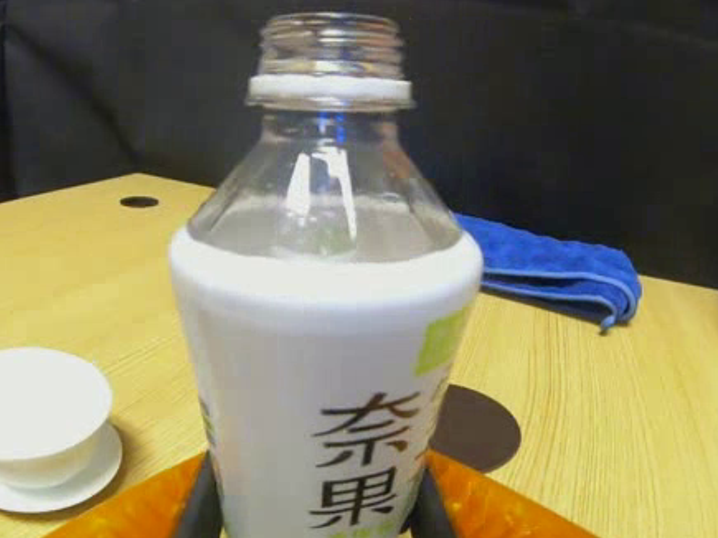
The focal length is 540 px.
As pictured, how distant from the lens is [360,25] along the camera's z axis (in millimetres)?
82

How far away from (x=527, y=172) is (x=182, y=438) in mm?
425

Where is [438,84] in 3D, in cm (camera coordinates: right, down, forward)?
(8.6, -21.5, 51.6)

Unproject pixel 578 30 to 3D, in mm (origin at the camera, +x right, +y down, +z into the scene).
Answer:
(218, -253, 429)

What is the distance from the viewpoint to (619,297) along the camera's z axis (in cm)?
41.4

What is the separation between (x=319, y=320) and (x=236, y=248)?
0.02m

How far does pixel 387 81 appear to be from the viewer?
86 mm

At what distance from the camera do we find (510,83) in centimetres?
48.2

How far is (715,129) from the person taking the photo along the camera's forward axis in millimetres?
408

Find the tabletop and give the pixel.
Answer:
(700, 449)

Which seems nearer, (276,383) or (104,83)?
(276,383)

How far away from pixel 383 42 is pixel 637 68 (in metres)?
0.46

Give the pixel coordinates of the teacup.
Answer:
[20,413]

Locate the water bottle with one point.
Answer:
(324, 367)

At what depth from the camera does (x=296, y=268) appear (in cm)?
7.8

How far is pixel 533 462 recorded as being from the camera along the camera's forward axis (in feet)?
0.88

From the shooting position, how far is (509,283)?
1.523ft

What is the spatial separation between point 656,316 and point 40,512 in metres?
0.49

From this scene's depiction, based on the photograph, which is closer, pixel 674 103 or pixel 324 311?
pixel 324 311
